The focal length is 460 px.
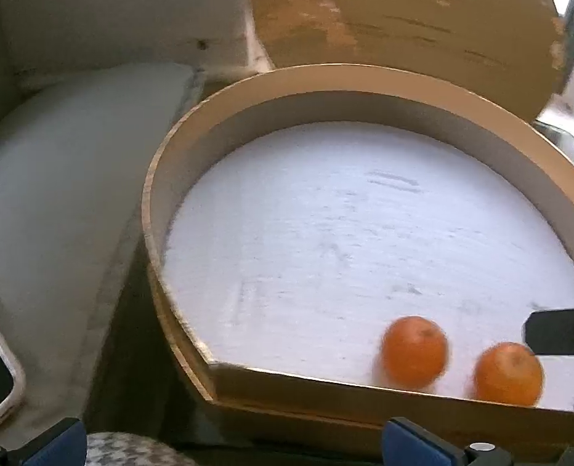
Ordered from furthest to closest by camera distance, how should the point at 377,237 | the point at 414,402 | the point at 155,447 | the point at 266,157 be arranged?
the point at 266,157
the point at 377,237
the point at 155,447
the point at 414,402

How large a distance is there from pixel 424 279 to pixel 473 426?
14.3cm

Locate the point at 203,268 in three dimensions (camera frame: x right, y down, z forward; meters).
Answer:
(-0.059, 0.025, 0.320)

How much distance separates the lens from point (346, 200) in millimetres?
377

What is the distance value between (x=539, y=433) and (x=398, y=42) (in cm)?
39.5

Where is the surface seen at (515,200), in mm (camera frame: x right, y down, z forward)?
(221, -38, 406)

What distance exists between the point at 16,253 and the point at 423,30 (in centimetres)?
44.8

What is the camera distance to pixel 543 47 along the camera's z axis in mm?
443

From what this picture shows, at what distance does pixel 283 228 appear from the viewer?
350mm

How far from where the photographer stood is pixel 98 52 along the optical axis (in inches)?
21.98

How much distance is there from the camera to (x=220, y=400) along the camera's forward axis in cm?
22.2

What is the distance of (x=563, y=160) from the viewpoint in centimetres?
36.5

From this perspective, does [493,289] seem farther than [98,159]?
No

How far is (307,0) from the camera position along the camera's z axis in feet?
1.48

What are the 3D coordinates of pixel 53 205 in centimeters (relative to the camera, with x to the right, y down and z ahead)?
(-19.4, -2.9, 35.2)

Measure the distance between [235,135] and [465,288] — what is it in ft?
0.74

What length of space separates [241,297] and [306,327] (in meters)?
0.05

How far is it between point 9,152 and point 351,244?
346mm

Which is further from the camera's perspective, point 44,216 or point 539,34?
point 539,34

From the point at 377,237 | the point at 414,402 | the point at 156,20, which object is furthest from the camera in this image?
the point at 156,20

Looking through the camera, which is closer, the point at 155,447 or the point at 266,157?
the point at 155,447

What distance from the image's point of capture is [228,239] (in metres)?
0.34

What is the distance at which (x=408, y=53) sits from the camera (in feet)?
1.49
